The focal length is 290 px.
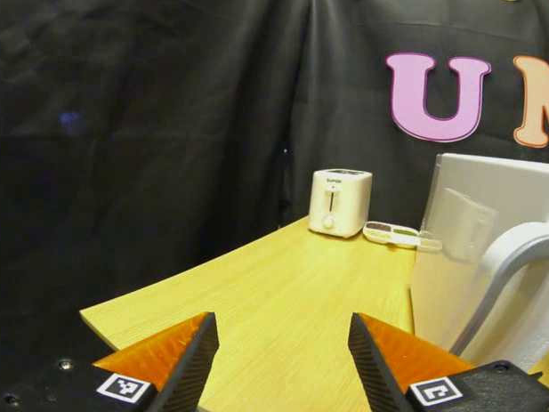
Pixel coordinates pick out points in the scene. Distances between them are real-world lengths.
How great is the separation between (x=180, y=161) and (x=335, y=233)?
37.2 cm

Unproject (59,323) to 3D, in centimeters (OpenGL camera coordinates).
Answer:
(-37.3, -23.3, -34.5)

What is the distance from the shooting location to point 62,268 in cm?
35.9

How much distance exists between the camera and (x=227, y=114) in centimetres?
60.8

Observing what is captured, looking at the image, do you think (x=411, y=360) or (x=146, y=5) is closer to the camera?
(x=411, y=360)

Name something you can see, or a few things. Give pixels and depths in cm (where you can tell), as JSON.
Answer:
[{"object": "table", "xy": [286, 298], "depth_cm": 34.2}, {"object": "white toaster", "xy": [338, 202], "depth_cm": 59.9}, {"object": "small flat tray", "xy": [392, 234], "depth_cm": 63.5}, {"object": "door", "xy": [517, 262]}]

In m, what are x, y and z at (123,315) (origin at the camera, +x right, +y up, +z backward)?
(-0.159, -0.131, -0.248)

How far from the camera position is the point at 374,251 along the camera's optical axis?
1.835 feet

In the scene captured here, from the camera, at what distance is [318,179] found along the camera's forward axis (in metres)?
0.613

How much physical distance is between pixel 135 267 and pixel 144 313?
256 mm

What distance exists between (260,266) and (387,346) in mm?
336

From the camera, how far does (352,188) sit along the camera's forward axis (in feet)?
1.936

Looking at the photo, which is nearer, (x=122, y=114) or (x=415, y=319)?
(x=415, y=319)

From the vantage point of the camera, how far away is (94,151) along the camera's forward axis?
0.385 meters

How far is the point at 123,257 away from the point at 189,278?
19.4 cm

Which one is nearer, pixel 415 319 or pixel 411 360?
pixel 411 360

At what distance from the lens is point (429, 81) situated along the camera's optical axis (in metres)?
0.643

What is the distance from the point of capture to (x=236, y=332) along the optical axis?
10.19 inches
